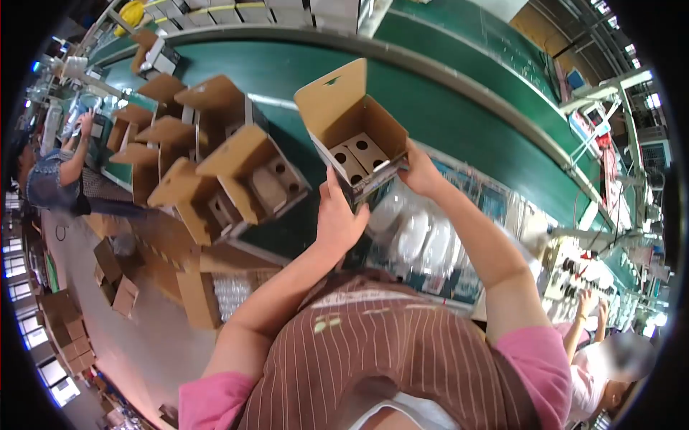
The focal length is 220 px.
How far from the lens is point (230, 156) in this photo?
0.332 metres

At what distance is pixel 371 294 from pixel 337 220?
0.138m

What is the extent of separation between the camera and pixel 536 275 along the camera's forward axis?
0.556 meters

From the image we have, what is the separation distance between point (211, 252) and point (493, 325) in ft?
3.479

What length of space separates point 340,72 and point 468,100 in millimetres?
441

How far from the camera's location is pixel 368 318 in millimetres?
212

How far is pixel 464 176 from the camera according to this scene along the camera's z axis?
542 millimetres

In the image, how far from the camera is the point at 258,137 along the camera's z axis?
34.7 cm

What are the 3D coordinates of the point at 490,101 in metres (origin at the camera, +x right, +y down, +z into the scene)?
(0.421, -0.335, 0.459)

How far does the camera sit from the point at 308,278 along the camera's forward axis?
349 millimetres

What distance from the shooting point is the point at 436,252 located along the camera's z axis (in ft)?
1.450

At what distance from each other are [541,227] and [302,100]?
2.726 ft

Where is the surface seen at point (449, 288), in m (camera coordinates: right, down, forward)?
(0.304, 0.198, 0.558)

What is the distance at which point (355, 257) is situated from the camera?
555mm

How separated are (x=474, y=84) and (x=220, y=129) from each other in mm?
710

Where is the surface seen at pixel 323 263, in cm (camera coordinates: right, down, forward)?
(-3.2, 7.5, 36.6)

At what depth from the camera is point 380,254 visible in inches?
21.74
